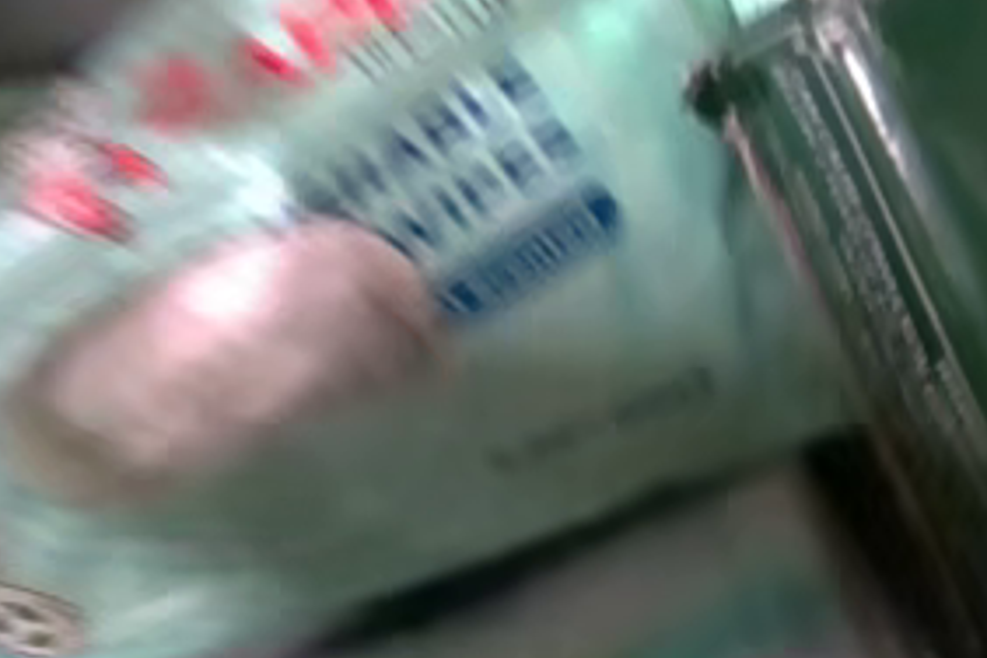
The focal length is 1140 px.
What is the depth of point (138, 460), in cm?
11.1
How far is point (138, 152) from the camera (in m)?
0.092
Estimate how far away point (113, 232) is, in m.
0.093
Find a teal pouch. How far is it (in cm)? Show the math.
Position in the image: (176, 341)
Edge pixels: (128, 23), (378, 594)
Size in pixels = sqrt((378 - 128)**2 + (594 - 23)**2) = 623 px
True size ~ 6.1 cm
Depth = focal length * true size / size in pixels = 1140 * 6.1 / 623 = 11.2 cm
